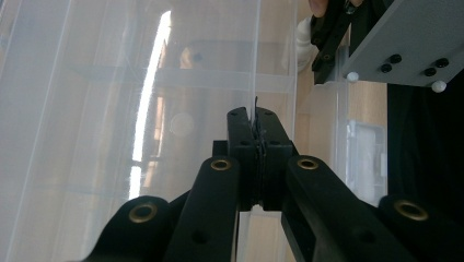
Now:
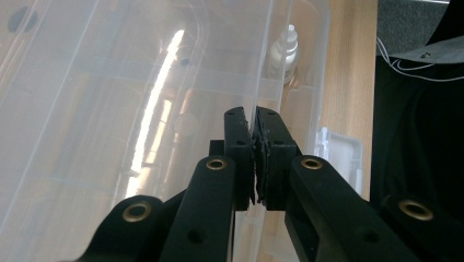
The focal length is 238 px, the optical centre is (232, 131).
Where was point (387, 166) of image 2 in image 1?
[403, 140]
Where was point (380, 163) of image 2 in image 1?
[396, 137]
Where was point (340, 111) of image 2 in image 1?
[355, 92]
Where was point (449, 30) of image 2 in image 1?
out of view
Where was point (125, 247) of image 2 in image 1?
on the gripper
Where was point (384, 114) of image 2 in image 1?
[397, 88]
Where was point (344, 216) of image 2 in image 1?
on the gripper
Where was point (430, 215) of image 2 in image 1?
on the gripper
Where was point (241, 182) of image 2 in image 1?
on the gripper
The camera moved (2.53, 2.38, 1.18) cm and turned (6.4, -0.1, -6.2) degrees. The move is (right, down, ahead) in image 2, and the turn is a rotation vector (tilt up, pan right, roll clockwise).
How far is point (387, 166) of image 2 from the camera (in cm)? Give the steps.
Match in image 1: (403, 140)
Lens distortion: small
Without the rotation = (403, 140) rotated by (-6.4, 0.1, 6.2) degrees = (403, 186)
Disparity in y = 186 − 166 = 20 px
Pixels from centre = 186 − 131 = 55 px
Depth = (focal length × move down − pixels from centre × move ahead) / disparity = (238 × 2.38 − 55 × 1.18) / 20 = (566.44 − 64.9) / 20 = 501.54 / 20 = 25.1 cm
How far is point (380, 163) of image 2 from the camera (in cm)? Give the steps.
Match in image 1: (396, 137)
Lens distortion: small
Without the rotation = (396, 137) rotated by (-6.4, 0.1, 6.2) degrees = (396, 182)
Disparity in y = 182 − 163 = 19 px
Pixels from centre = 182 − 131 = 51 px
Depth = (focal length × move down − pixels from centre × move ahead) / disparity = (238 × 2.38 − 51 × 1.18) / 19 = (566.44 − 60.18) / 19 = 506.26 / 19 = 26.6 cm
